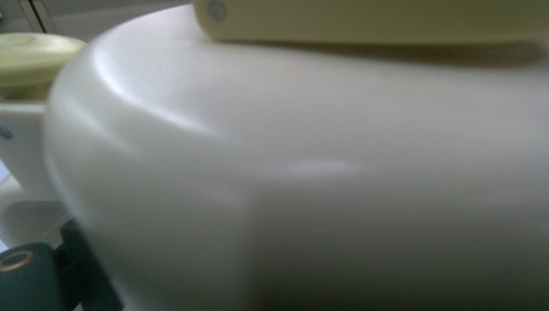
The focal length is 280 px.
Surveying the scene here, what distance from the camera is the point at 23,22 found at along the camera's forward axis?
0.975 m

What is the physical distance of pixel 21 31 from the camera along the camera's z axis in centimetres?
97.9
